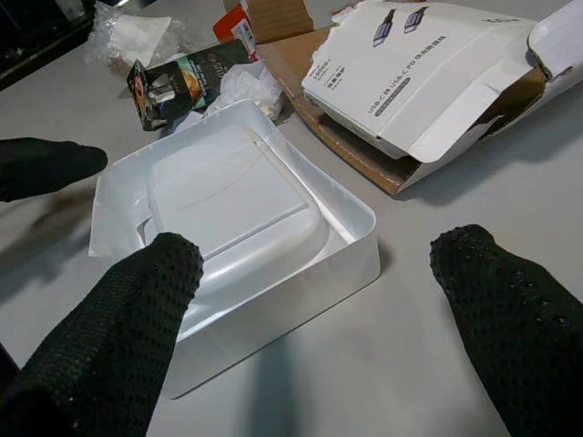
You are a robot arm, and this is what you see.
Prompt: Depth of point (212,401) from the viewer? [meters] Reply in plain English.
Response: Somewhere near 0.14 m.

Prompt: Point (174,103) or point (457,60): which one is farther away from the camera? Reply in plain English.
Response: Point (174,103) lies farther out.

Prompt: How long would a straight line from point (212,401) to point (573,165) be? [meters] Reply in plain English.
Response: Straight line: 0.17 m.

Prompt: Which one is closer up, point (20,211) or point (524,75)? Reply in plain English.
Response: Should be point (524,75).

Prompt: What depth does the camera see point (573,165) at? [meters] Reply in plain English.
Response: Approximately 0.15 m.

